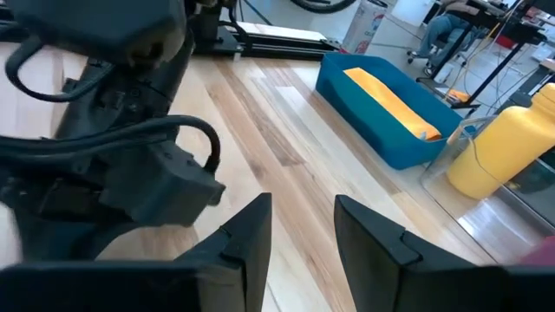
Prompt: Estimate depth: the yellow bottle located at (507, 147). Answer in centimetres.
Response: It's roughly 38.6 centimetres from the lens.

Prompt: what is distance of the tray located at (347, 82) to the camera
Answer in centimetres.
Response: Somewhere near 47.7 centimetres.

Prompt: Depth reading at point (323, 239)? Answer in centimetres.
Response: I'd estimate 30.0 centimetres.

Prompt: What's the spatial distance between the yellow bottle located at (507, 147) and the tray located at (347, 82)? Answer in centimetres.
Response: Somewhere around 24.7 centimetres.

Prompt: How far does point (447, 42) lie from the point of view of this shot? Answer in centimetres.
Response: It's about 343.6 centimetres away.

